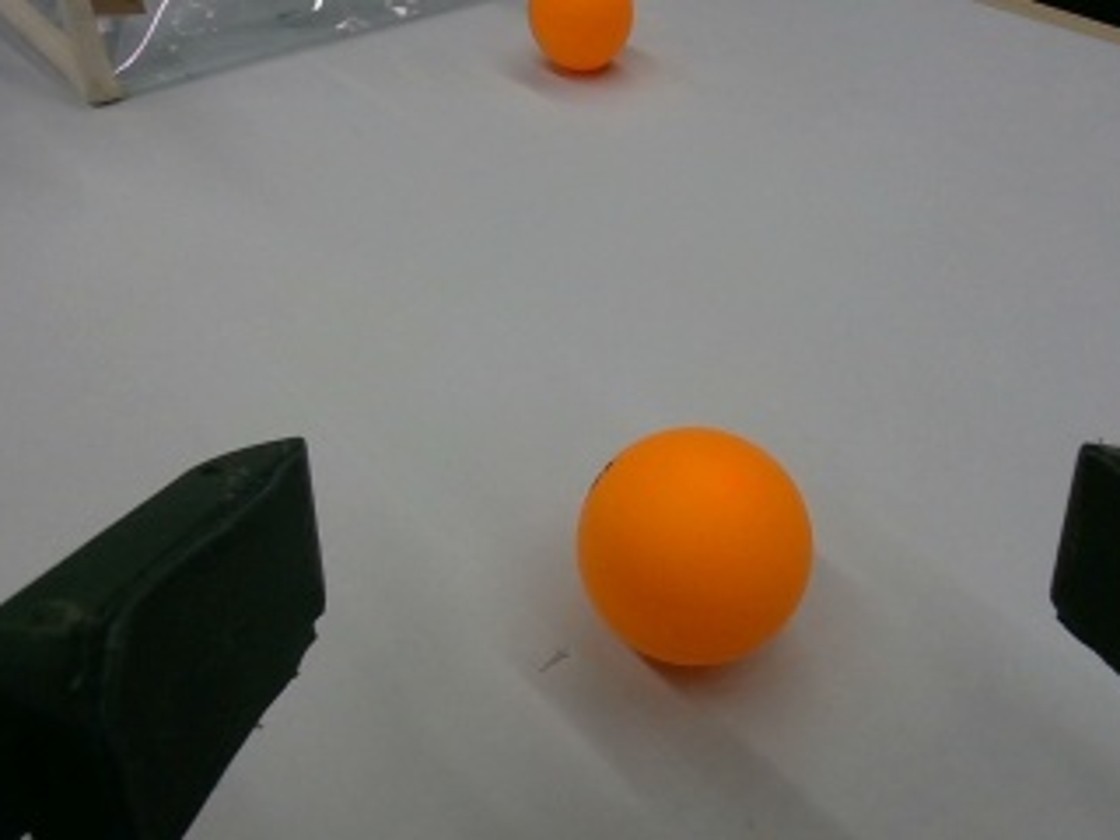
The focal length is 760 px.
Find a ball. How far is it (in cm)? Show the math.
Location: (694, 544)
Endpoints: (611, 462), (779, 631)
Size in pixels = √((779 - 611)² + (631 - 462)²) = 238 px
True size ≈ 3.8 cm
Distance = focal length · true size / size in pixels = 760 · 3.8 / 238 = 12.1 cm
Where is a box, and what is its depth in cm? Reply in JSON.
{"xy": [92, 61], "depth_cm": 25.8}
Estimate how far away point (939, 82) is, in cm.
30.9
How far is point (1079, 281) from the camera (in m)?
0.22
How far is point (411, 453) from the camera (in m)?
0.17
